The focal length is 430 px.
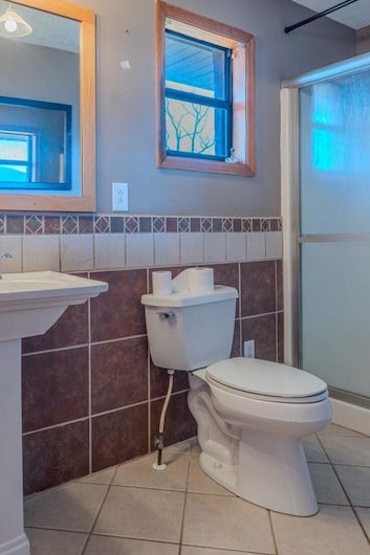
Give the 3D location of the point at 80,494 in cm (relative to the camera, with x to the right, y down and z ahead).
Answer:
(-39, 80, 159)

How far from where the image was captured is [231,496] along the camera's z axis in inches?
64.6

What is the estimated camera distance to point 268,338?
7.81ft

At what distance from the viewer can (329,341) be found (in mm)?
2415

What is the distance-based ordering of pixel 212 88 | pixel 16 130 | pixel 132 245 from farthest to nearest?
pixel 212 88 > pixel 132 245 > pixel 16 130

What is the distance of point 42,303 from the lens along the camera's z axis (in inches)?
43.7

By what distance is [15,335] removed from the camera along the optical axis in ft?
3.72

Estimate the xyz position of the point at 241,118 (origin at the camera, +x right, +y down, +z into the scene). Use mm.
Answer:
(283, -829, 2254)

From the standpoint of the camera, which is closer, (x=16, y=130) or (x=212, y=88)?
(x=16, y=130)

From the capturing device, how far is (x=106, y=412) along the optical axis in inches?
68.9

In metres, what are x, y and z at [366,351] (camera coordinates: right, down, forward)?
(0.88, 0.36, 2.29)

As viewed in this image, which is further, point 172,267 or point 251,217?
point 251,217

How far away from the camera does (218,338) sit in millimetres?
1844

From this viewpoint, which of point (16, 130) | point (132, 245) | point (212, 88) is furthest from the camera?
point (212, 88)

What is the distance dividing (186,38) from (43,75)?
852 mm

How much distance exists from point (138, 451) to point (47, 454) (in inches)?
16.7

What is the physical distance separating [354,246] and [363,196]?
0.25 metres

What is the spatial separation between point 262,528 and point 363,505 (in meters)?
0.41

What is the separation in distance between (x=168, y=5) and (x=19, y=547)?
2.13m

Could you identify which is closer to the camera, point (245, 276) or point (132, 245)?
point (132, 245)

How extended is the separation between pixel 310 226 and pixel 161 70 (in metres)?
1.16

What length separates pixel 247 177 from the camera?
2.27m

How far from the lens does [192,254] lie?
2.00 metres
